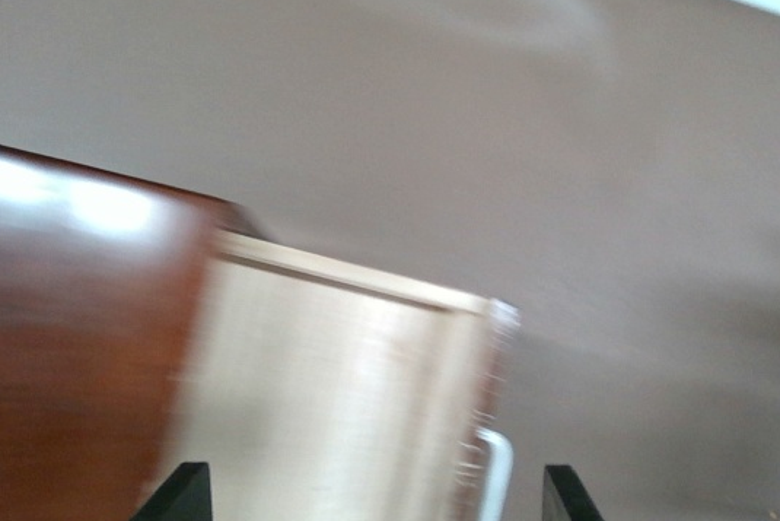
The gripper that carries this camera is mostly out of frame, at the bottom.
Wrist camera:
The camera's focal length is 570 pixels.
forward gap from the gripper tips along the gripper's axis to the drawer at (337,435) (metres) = 0.191
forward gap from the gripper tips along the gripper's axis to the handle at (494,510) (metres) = 0.325
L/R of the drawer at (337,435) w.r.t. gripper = left
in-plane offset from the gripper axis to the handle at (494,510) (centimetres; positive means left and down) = (-8.3, 17.0)
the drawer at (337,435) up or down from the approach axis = down
